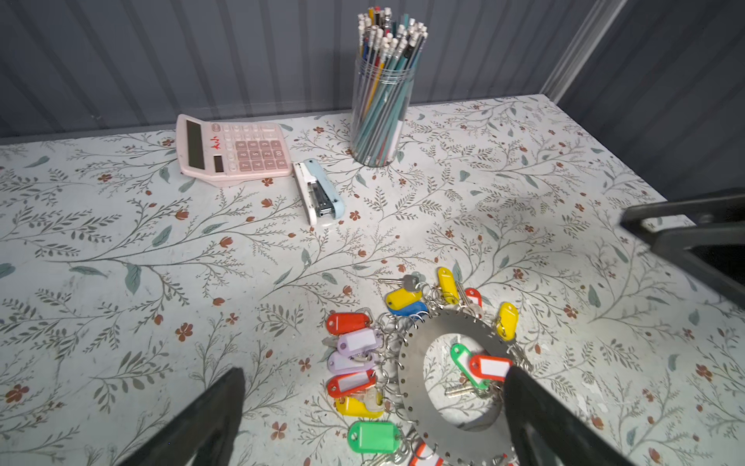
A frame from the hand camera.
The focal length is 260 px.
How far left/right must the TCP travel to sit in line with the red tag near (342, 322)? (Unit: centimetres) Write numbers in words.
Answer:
left: three centimetres
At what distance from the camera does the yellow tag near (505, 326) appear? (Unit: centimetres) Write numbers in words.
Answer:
thirty-two centimetres
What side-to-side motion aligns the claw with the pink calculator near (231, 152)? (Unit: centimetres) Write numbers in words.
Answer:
left: twenty centimetres
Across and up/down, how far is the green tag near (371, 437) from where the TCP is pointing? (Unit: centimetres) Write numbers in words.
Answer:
right: zero centimetres, down: eighteen centimetres
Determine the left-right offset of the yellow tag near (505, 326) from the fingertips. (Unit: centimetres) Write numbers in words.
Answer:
right: sixteen centimetres
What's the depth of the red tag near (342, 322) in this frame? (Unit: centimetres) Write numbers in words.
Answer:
thirty centimetres
